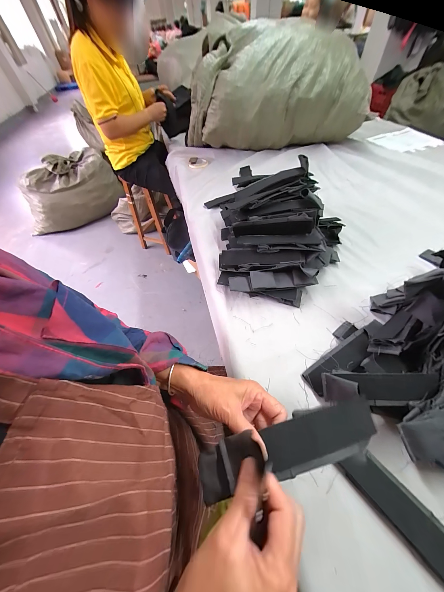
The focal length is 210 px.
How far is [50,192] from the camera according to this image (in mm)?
1892

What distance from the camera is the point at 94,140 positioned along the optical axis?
2.053 meters

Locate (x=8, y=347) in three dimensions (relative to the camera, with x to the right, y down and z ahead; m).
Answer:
(-0.134, 0.032, 0.129)

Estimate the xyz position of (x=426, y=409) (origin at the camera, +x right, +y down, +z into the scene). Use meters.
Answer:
(0.280, 0.156, 0.281)

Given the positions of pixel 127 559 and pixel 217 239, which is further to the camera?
pixel 217 239

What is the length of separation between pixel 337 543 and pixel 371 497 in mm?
70

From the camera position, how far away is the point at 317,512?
0.879ft

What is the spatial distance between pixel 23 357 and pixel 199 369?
179mm

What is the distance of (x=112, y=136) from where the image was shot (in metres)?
1.188

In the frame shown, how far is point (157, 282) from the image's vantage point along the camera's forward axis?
1.588 metres

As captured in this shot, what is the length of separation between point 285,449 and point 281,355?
19.9 cm

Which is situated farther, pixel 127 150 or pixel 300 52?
pixel 127 150

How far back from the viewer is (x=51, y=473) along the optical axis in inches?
4.87

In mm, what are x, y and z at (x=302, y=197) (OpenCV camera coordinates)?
(191, -235, 489)

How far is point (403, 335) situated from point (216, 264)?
1.375 ft

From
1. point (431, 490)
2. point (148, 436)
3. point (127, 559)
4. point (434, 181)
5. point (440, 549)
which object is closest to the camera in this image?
point (127, 559)

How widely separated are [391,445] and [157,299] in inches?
54.82

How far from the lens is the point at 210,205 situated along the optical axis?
29.48 inches

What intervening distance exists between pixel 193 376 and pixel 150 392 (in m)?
0.068

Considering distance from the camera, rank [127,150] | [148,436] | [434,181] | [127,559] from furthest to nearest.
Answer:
[127,150] > [434,181] > [148,436] > [127,559]

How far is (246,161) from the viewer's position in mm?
959

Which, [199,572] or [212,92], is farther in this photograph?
[212,92]

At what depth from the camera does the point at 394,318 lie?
0.413 m
